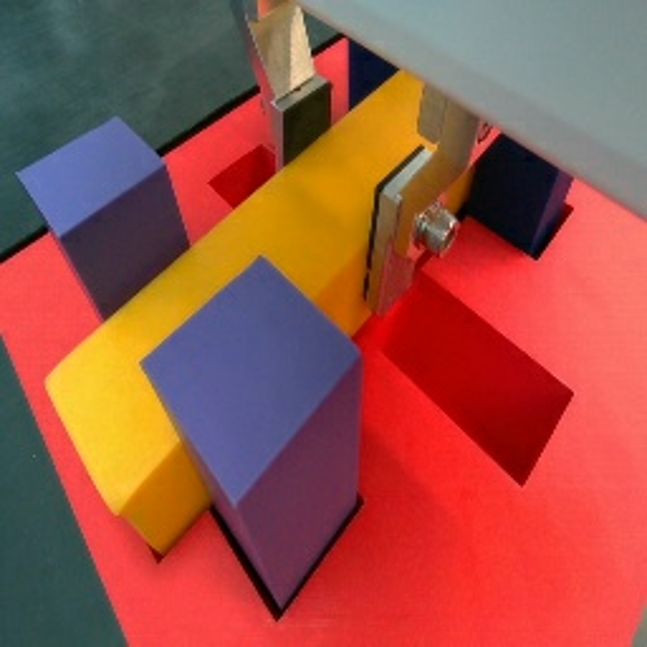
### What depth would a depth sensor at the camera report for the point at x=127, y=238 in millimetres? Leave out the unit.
107

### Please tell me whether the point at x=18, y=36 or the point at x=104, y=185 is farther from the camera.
point at x=18, y=36

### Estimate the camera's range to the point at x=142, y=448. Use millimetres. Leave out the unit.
90

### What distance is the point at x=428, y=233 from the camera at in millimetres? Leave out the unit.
106

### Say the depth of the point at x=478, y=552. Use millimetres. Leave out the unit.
107

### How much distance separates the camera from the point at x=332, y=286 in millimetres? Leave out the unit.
114

